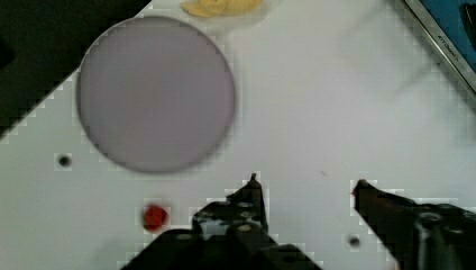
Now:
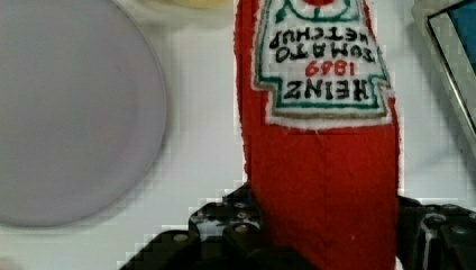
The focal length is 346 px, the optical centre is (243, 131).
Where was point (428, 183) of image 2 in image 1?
[314, 174]
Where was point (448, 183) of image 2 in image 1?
[326, 171]
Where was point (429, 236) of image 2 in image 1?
on the gripper
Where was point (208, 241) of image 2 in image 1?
on the gripper
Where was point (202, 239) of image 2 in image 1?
on the gripper
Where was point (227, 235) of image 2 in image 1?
on the gripper
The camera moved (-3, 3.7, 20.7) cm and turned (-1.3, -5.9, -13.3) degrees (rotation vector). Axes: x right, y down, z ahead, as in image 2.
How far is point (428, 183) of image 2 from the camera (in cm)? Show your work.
Same point in image 1: (314, 174)
Lens distortion: small
Without the rotation = (314, 174) rotated by (1.3, 5.9, 13.3) degrees = (340, 187)
Disparity in x = 340 - 428 = -88 px
Pixels from centre = 340 - 243 = 97 px
Depth = (focal length × move right - pixels from centre × move ahead) / disparity = (346 × (-3) - 97 × 20.7) / (-88) = (-1038 - 2007.9) / (-88) = -3045.9 / (-88) = 34.6 cm
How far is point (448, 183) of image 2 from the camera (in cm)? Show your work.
Same point in image 1: (326, 171)
Lens distortion: small
Without the rotation = (326, 171) rotated by (1.3, 5.9, 13.3) degrees = (353, 187)
Disparity in x = 353 - 448 = -95 px
Pixels from centre = 353 - 243 = 110 px
Depth = (focal length × move right - pixels from centre × move ahead) / disparity = (346 × (-3) - 110 × 20.7) / (-95) = (-1038 - 2277) / (-95) = -3315 / (-95) = 34.9 cm
